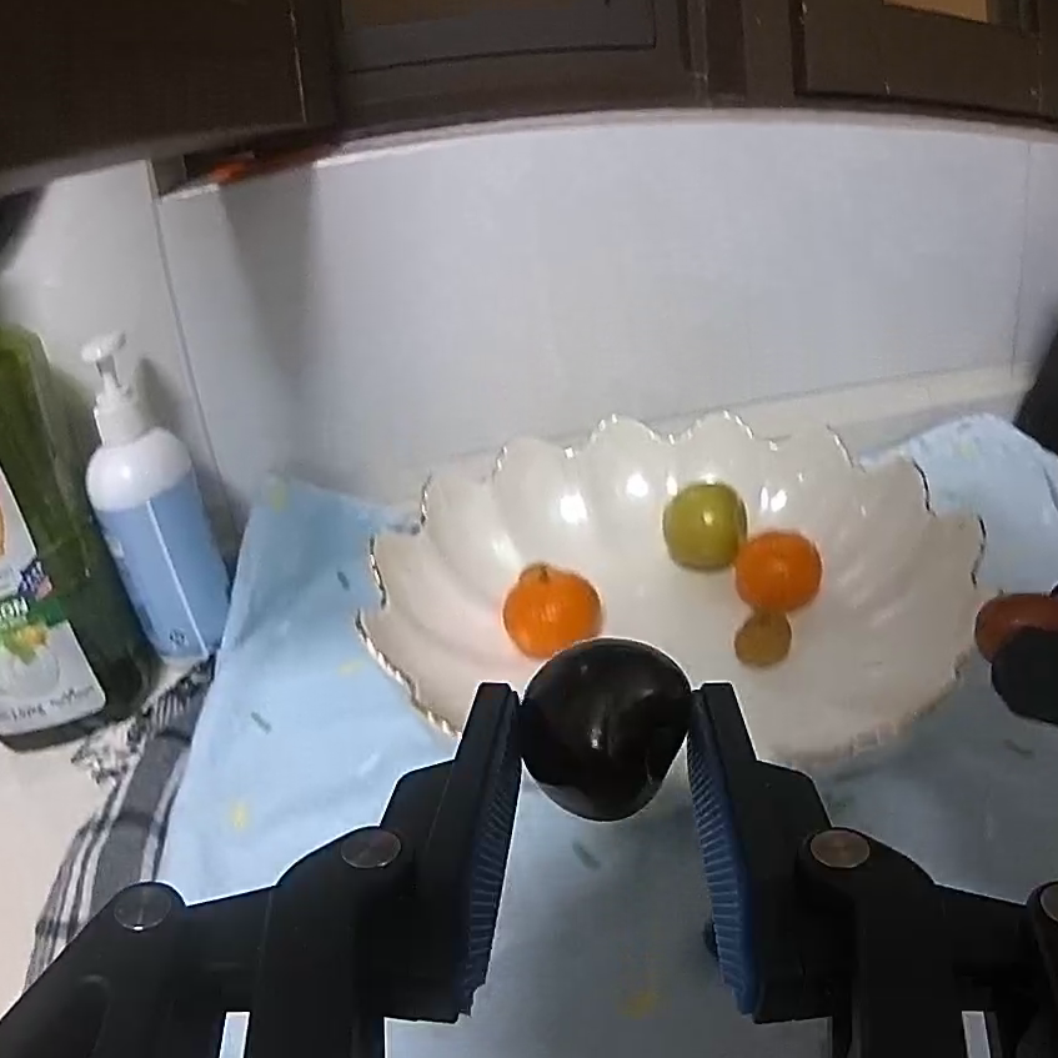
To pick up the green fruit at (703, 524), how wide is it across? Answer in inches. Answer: About 1.8 in.
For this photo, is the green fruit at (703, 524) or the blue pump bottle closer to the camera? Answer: The blue pump bottle.
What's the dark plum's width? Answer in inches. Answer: About 1.0 in.
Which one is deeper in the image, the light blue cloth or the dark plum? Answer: The light blue cloth.
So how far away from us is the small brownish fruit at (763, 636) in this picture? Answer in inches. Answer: About 13.8 in.
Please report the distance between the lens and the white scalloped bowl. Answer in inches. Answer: About 14.8 in.
